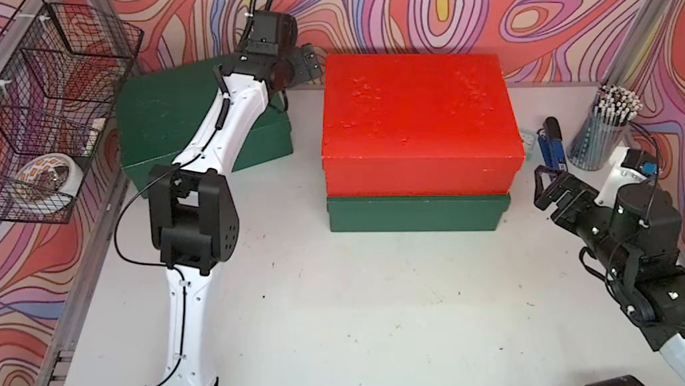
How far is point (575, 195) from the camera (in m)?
0.665
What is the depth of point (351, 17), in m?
1.126
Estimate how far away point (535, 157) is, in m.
1.093
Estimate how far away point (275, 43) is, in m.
0.774
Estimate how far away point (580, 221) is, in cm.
66.9
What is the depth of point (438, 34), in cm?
115.9
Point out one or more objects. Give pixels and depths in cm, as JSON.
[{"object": "red shoebox", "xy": [389, 128], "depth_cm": 83.0}, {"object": "blue black stapler", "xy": [550, 140], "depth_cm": 107.6}, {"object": "mesh cup of pencils", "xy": [598, 140], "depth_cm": 100.4}, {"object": "teal square clock", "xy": [530, 146], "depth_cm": 107.9}]
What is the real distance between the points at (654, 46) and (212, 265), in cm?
104.3
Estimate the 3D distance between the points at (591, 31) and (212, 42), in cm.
89.6
